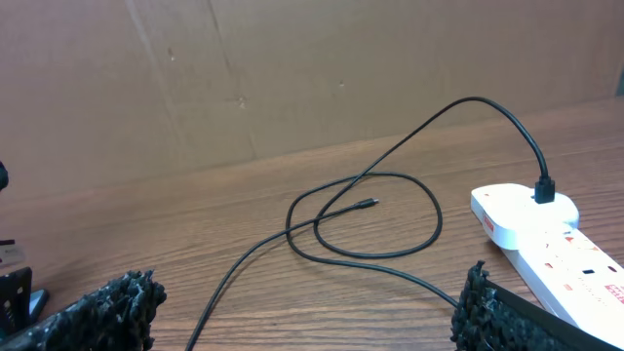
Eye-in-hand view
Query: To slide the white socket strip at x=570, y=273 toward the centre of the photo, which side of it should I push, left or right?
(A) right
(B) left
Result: A
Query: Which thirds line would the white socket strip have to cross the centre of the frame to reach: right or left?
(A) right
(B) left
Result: B
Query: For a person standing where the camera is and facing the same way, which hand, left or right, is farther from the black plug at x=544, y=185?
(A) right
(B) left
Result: B
